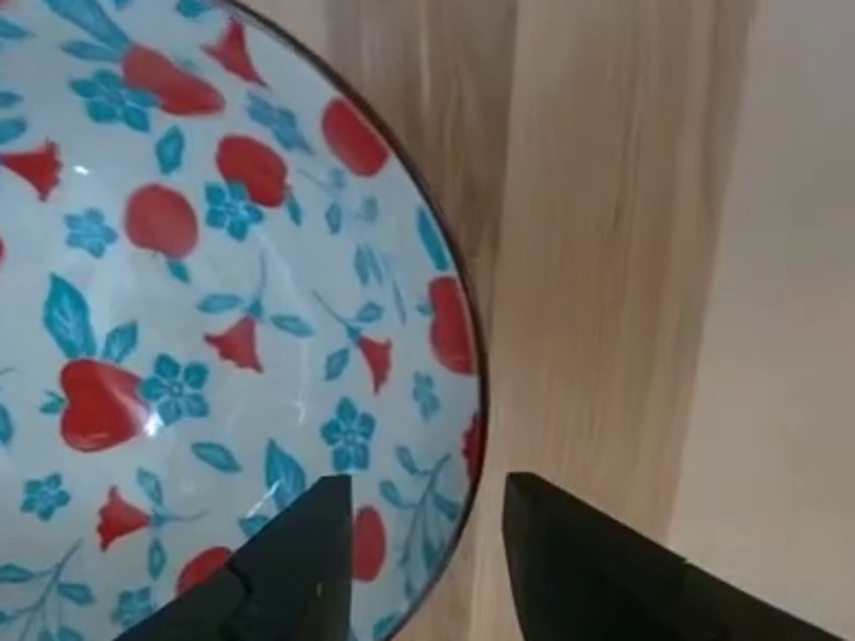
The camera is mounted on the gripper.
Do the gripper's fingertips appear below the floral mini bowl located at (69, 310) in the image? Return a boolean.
True.

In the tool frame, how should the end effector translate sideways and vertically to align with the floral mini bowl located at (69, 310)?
Left 0.071 metres, up 0.021 metres.

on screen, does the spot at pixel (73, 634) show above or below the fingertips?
Below.

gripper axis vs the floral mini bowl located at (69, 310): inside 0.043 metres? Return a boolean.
False

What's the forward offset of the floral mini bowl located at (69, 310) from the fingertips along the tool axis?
Approx. 0.043 metres.

